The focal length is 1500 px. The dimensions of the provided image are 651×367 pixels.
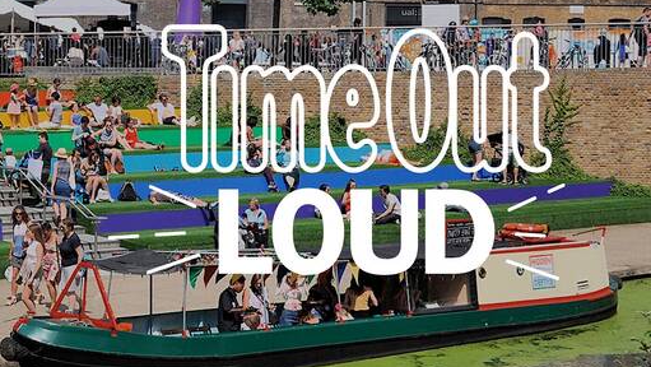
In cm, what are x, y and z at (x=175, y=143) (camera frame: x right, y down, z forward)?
(-376, -101, 3760)

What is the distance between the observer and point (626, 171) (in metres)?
40.0

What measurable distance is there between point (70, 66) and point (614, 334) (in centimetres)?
2044

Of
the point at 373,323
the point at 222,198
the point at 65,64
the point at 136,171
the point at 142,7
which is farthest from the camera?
the point at 142,7

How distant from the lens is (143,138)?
37.0m

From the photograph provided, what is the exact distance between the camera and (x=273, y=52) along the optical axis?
138 feet

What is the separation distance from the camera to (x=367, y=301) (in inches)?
928

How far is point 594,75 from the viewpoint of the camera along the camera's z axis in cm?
4013

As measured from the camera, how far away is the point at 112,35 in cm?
4204

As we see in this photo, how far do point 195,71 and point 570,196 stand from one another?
11039mm

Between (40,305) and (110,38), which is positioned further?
(110,38)

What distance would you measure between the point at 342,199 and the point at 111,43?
39.6ft

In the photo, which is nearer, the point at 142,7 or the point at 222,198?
the point at 222,198

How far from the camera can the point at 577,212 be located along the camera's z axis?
3523 centimetres

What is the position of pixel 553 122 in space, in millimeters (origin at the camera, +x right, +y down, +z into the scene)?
(6147, -1630, 40271)

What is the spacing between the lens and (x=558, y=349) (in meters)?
24.6

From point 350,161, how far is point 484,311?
13756 millimetres

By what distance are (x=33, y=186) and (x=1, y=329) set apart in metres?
7.68

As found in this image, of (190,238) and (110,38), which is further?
(110,38)

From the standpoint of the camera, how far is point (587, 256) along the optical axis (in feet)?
86.7

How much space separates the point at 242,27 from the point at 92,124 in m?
22.5

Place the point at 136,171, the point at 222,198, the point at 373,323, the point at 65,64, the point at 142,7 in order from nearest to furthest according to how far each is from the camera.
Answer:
the point at 373,323 < the point at 222,198 < the point at 136,171 < the point at 65,64 < the point at 142,7

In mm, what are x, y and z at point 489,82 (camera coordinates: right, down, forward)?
(4453, -2744, 40498)
